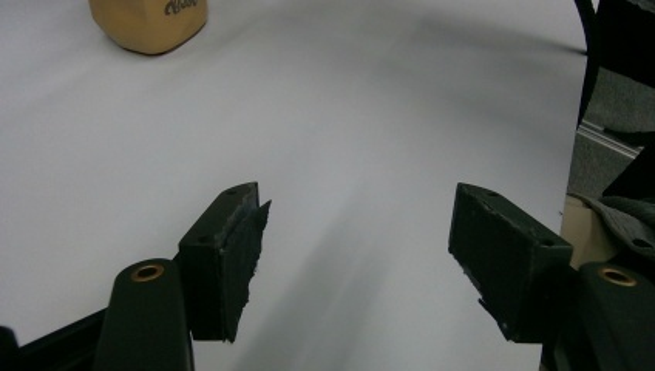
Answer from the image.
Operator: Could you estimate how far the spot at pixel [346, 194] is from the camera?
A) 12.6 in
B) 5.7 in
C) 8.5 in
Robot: C
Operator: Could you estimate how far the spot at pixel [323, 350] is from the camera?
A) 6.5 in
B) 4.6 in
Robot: A
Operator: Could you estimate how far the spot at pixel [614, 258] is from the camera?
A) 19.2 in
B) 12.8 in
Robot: B
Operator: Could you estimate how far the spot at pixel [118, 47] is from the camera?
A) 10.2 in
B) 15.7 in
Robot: A
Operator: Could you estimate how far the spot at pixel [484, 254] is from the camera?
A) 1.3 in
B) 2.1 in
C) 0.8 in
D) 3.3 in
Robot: D
